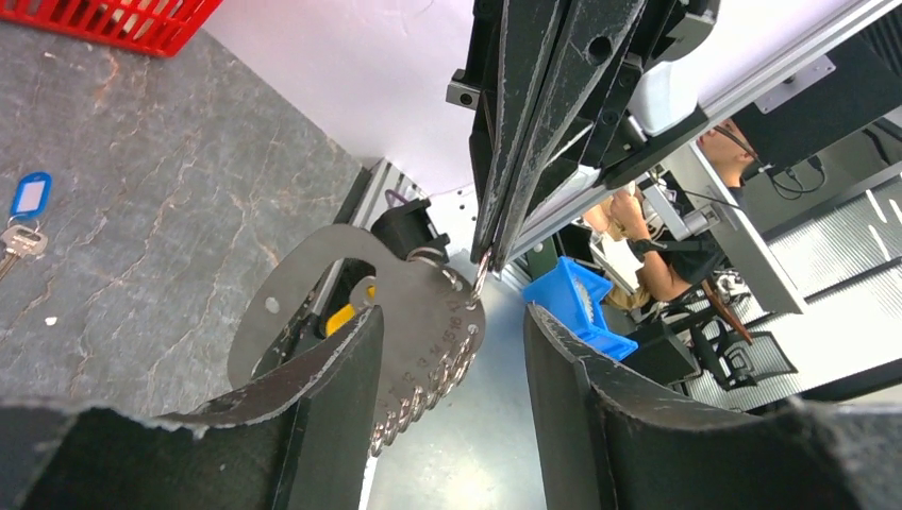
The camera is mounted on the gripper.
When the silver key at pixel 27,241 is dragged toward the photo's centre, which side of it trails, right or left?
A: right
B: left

B

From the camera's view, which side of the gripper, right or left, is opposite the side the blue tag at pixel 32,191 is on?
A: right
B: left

A

